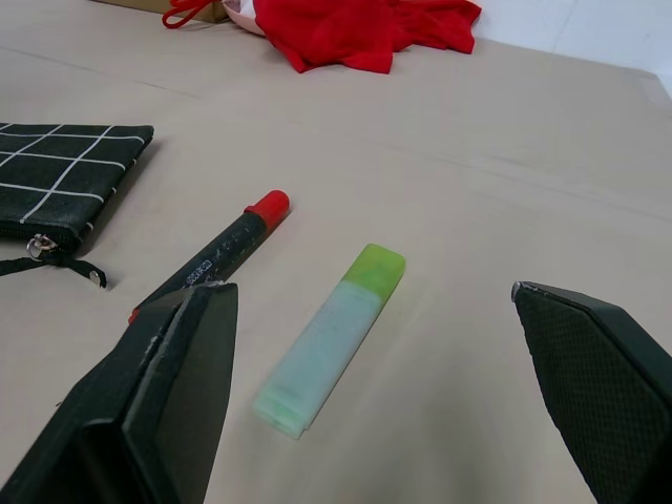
Input: What depth does the camera see pixel x=292, y=91 at (m)? Tell me briefly.
Output: Approximately 0.427 m.
Input: What depth does the camera see pixel x=306, y=257 at (m)? Tell me briefly.
Output: Approximately 0.240 m.
Input: What depth does the camera see pixel x=424, y=305 at (m)? Tell me briefly.
Output: Approximately 0.216 m.
Input: What depth does the camera see pixel x=21, y=186 at (m)? Tell me briefly.
Output: Approximately 0.240 m.
Input: What depth does the camera see pixel x=337, y=26 at (m)? Tell me briefly.
Output: Approximately 0.502 m.
Input: What depth does the camera see pixel x=98, y=295 at (m)? Tell me briefly.
Output: Approximately 0.206 m.
Input: How far does pixel x=25, y=189 lie from the point of view of this shot (m)? Tell me briefly.
Output: 0.238 m from the camera.
